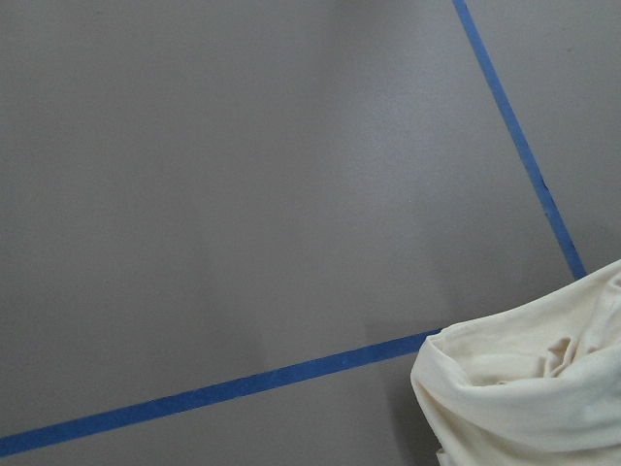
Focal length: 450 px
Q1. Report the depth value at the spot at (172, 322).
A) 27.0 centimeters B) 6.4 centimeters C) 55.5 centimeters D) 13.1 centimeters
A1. A

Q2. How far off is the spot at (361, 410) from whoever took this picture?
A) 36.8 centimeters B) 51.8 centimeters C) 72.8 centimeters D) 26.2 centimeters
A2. D

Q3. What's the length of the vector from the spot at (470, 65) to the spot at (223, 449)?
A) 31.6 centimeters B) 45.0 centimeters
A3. A

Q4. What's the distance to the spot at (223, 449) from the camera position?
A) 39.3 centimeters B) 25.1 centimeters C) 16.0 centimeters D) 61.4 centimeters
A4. B

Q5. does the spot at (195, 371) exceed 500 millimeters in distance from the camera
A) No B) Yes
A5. A

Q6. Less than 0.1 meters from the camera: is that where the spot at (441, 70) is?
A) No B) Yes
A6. A

